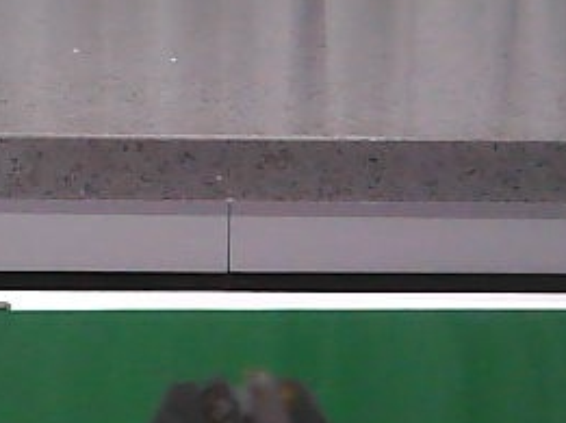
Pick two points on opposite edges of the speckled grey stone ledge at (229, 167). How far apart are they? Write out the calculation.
Actual size ≈ 3.5 cm
Opposite edges: (229, 139), (229, 198)
Apparent size = 198 - 139 = 59 px
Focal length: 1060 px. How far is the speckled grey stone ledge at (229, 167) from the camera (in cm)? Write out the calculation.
Distance = focal length · actual size / apparent size = 1060 · 3.5 / 59 = 62.9 cm
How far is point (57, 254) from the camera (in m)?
0.630
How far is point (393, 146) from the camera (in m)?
0.600
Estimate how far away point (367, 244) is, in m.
0.630
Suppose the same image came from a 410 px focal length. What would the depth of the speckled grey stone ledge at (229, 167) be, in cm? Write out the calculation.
Distance = focal length · actual size / apparent size = 410 · 3.5 / 59 = 24.3 cm
